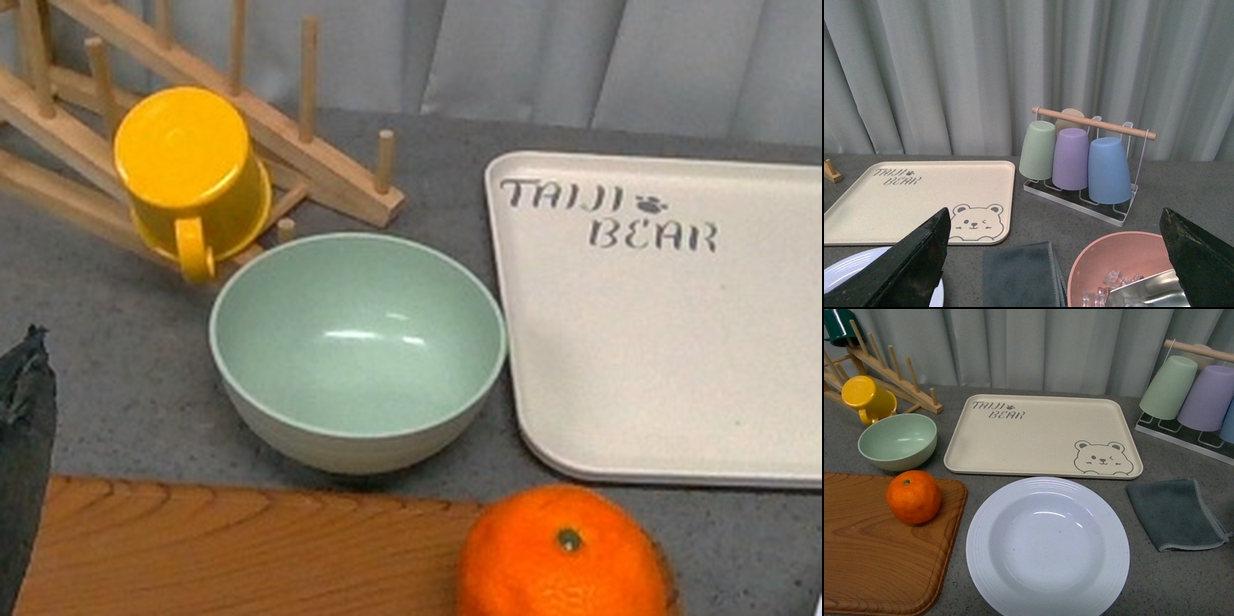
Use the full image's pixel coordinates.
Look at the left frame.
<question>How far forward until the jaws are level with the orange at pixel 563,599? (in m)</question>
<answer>~0.142 m</answer>
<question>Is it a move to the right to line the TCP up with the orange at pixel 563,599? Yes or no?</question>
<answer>yes</answer>
